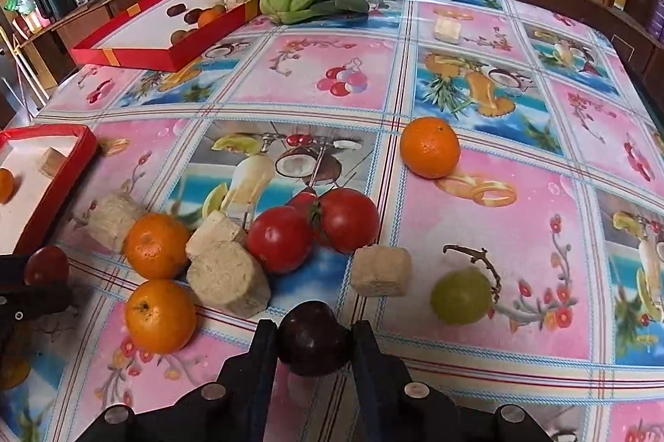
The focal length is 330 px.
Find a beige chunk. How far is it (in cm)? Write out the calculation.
Location: (380, 272)
Edge pixels: (351, 270), (411, 270)
Apparent span = 411 - 351 = 60 px
Physical span ~ 2.7 cm
Depth = focal length * physical span / apparent span = 330 * 2.7 / 60 = 14.9 cm
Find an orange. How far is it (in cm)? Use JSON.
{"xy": [430, 150], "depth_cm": 16.2}
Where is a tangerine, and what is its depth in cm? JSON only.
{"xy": [154, 248], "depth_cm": 14.9}
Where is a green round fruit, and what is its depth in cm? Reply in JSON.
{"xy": [460, 298], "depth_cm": 12.8}
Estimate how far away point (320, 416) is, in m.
0.129
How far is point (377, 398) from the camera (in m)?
0.077
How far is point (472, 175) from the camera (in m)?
0.182
